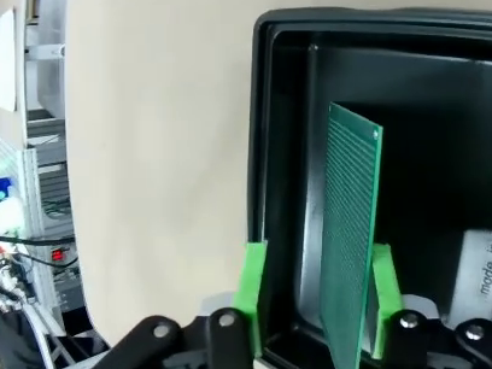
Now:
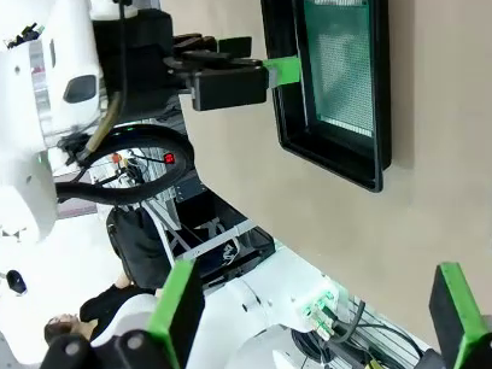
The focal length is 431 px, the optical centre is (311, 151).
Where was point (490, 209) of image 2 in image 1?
out of view
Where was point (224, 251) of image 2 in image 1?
hidden
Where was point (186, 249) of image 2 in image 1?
[69, 362]
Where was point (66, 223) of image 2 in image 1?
out of view
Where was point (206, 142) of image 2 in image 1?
[106, 283]
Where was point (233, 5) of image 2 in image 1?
[179, 93]
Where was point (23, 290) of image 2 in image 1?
out of view
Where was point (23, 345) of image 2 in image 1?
out of view
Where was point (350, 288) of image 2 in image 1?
out of view
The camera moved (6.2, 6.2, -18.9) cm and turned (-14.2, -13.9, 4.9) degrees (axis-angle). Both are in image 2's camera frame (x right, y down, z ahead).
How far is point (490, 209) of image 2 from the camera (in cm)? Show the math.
Match in image 1: out of view, so can't triangulate
Estimated depth ≈ 30.1 cm
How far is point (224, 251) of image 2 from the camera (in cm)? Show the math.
Match in image 1: hidden, so can't triangulate
Estimated depth ≈ 271.1 cm
